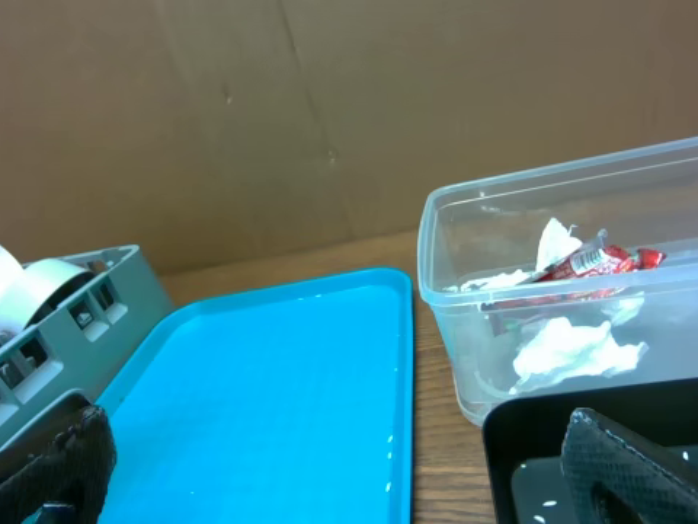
Order the spot at [530, 221] and the spot at [623, 339] by distance to the camera: which is closest?
Answer: Comparing the spot at [530, 221] and the spot at [623, 339], the smaller distance from the camera belongs to the spot at [623, 339].
How far does the camera sit from the spot at [583, 235]?
Answer: The distance between the lens and the spot at [583, 235] is 42.8 centimetres.
What distance separates the spot at [37, 184] from the camera?
Answer: The spot at [37, 184] sits 70.4 centimetres from the camera.
Give me the difference in range between the spot at [436, 418] and the spot at [615, 459], the first being farther.
Answer: Behind the spot at [615, 459], at a greater camera distance, sits the spot at [436, 418], by 25.9 centimetres.
For this image, is the spot at [418, 40] less than 40 centimetres away from the camera? Yes or no?
Answer: No
